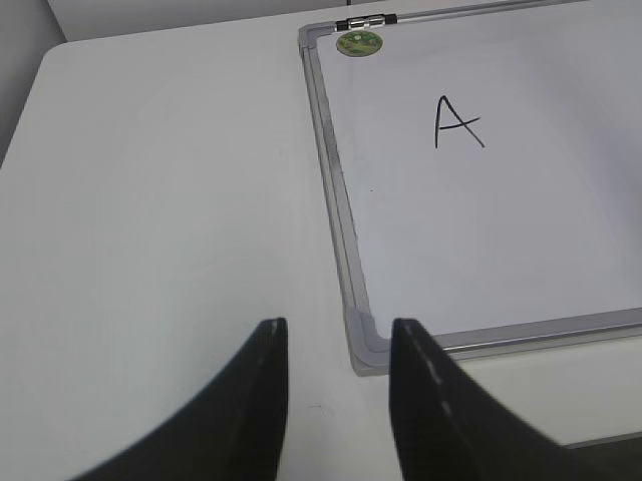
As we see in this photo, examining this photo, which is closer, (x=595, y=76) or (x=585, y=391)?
(x=585, y=391)

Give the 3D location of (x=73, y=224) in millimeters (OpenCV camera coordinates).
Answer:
(-225, 1, 453)

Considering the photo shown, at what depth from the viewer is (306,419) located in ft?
1.095

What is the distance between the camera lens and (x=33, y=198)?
1.562 feet

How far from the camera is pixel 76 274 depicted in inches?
16.47

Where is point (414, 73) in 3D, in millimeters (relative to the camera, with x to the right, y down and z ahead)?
(105, -168, 553)

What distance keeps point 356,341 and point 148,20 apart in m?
0.545

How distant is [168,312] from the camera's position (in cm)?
39.1

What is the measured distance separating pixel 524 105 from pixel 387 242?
22.3 cm

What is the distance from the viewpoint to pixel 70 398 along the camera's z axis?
0.351m

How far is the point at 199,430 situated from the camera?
2.89 inches

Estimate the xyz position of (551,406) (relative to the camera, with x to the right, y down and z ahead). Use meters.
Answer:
(0.153, 0.121, 0.331)

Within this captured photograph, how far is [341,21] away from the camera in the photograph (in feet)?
2.035

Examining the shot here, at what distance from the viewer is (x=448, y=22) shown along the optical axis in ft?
2.006

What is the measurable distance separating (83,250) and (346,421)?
0.270 m

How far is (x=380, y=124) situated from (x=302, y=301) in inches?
8.38

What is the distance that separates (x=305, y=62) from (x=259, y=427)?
54.8cm

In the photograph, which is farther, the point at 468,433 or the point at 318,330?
the point at 318,330

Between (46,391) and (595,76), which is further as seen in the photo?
(595,76)

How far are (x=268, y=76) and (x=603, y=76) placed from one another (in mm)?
364

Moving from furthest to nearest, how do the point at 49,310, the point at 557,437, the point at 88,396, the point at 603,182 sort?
the point at 603,182 → the point at 49,310 → the point at 88,396 → the point at 557,437

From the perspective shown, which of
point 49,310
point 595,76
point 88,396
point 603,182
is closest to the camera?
point 88,396

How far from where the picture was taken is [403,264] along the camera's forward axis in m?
0.399
